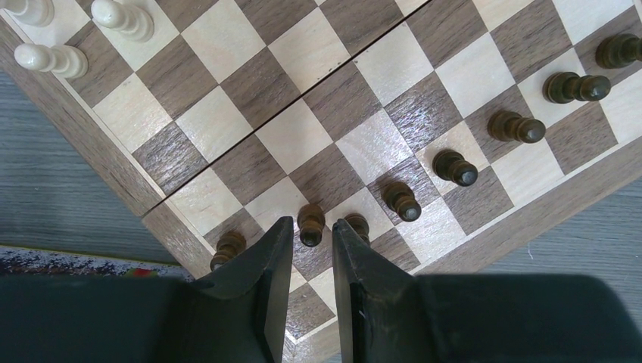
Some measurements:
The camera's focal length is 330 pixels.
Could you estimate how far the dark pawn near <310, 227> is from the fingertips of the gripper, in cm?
Close to 1.1 centimetres.
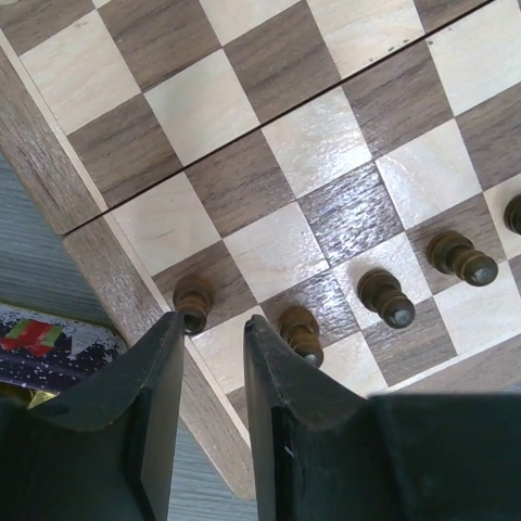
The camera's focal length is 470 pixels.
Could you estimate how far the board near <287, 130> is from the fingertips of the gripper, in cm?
Close to 7.1 centimetres.
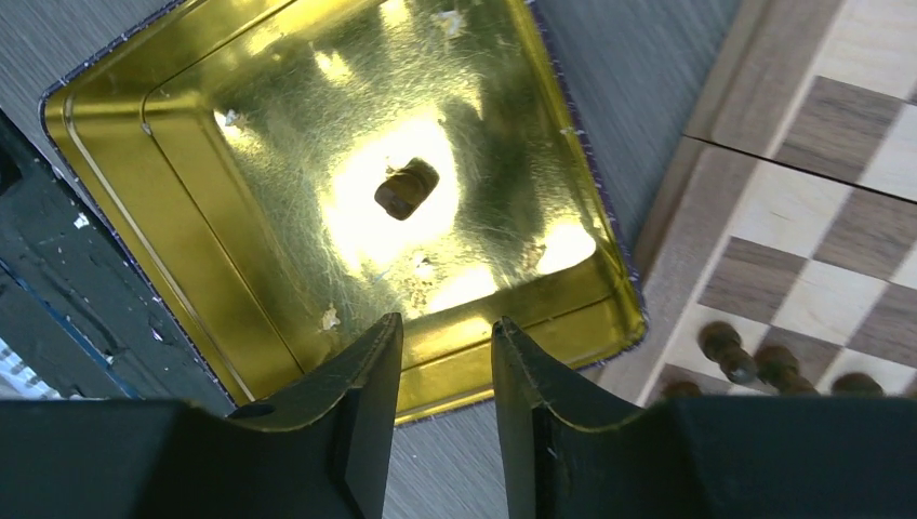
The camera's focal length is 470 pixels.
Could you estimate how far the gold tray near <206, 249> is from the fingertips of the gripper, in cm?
Close to 13.1 centimetres.
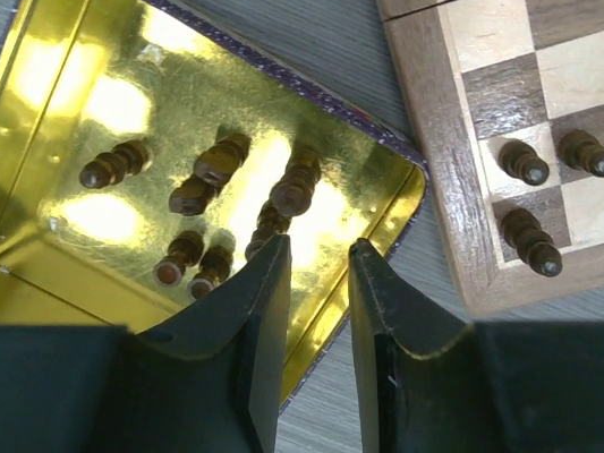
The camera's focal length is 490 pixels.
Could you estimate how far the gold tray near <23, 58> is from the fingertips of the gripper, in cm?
Close to 14.5 centimetres.
